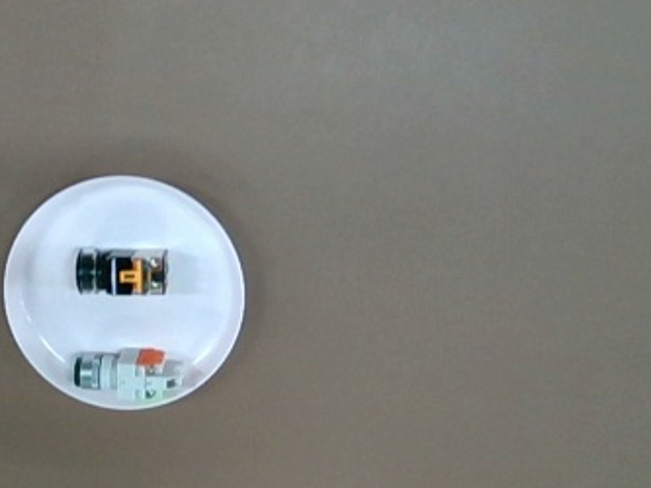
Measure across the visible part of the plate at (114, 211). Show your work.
Real size: about 18.2 cm
Edges: (4, 292), (243, 292)
Apparent size = 243 - 4 = 239 px
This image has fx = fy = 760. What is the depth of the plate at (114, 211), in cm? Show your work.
Depth = focal length * real size / apparent size = 760 * 18.2 / 239 = 57.9 cm
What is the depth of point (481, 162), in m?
0.569
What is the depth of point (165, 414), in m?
0.614
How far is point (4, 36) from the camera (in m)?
0.560
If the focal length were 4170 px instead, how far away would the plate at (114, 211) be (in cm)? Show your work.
Depth = focal length * real size / apparent size = 4170 * 18.2 / 239 = 317.5 cm
